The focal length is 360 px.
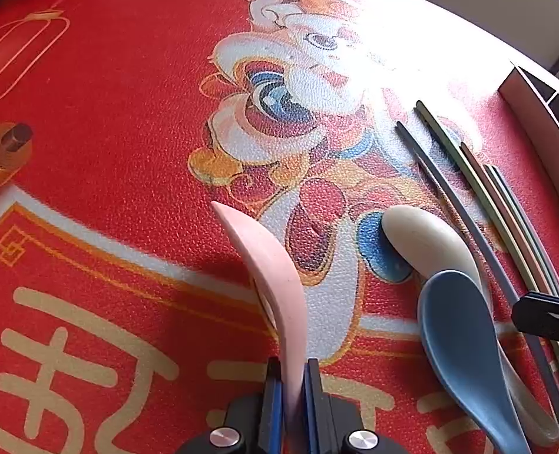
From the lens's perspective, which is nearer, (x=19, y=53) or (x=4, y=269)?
(x=4, y=269)

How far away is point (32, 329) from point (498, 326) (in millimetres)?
214

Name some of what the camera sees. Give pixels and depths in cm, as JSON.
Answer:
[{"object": "pale pink plastic soup spoon", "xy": [273, 285], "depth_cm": 11.4}]

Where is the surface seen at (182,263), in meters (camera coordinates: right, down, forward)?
(-0.038, 0.014, 0.139)

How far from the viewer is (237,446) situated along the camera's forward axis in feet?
0.231

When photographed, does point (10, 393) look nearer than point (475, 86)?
Yes

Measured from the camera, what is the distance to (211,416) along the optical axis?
0.110 metres

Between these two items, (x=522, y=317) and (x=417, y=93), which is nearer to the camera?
(x=522, y=317)

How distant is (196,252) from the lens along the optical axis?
14.3 centimetres

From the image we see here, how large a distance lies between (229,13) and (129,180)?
0.199 m

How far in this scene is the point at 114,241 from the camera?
0.137m

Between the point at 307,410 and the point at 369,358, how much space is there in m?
0.055

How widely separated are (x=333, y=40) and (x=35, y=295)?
28.1cm

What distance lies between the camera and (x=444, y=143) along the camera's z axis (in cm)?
23.0

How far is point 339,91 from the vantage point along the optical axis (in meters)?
0.232

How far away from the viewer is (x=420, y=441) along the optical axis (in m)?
0.120

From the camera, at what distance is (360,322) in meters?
0.143

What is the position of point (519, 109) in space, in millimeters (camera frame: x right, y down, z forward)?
(248, -132, 307)
